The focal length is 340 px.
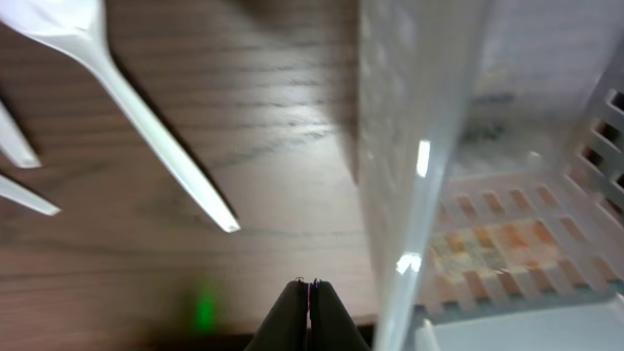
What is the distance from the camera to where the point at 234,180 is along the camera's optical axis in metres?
0.17

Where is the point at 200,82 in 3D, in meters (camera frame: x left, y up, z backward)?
(0.043, 0.036, -0.131)

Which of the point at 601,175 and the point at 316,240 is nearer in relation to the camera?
the point at 601,175

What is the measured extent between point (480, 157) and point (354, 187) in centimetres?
6.4

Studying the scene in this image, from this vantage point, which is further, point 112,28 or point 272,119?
point 272,119

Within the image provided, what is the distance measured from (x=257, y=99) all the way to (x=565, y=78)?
131 mm

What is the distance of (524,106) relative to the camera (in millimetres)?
154

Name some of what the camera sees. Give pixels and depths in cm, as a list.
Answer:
- white plastic utensil [123, 103]: 13.1 cm

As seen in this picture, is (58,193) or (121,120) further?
(58,193)

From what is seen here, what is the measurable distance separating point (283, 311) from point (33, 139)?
0.439 ft

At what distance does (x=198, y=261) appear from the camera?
0.20 metres

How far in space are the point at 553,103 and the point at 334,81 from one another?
0.332 feet

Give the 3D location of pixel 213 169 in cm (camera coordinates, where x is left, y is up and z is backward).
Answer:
(4.6, 0.3, -15.9)

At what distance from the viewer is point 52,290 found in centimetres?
20.6

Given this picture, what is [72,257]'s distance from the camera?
188 mm

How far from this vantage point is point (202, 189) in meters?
0.17

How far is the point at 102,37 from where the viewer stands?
0.11 m

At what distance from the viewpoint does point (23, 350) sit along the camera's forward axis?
251mm
